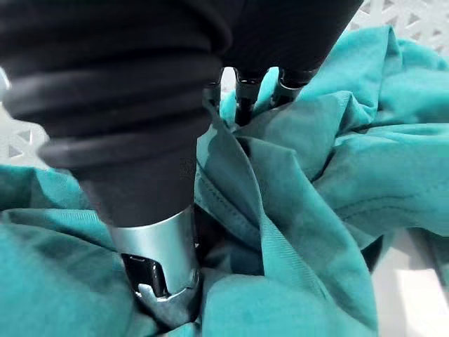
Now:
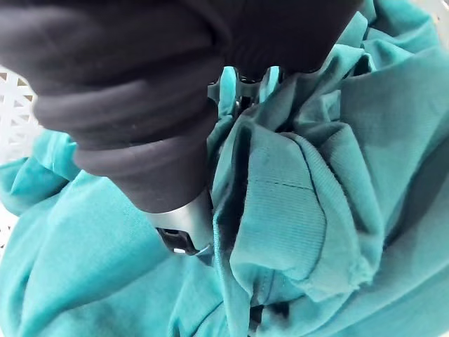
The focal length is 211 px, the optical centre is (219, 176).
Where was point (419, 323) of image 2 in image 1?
out of view
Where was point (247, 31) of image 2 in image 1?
on the gripper
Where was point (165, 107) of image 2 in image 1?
on the gripper
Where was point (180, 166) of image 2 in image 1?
on the gripper
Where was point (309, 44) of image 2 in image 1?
on the gripper
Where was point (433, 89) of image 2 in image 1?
out of view
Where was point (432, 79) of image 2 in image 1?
out of view
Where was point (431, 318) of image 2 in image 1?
out of view
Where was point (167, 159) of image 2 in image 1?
moved
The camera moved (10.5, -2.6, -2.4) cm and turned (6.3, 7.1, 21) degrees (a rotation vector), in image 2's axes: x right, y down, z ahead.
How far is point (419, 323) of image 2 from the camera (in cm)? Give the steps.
Match in image 1: out of view, so can't triangulate
Estimated depth ≈ 8.9 cm
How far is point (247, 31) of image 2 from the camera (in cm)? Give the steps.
Match in image 1: it moves with the camera, so can't triangulate
Estimated depth ≈ 5.9 cm
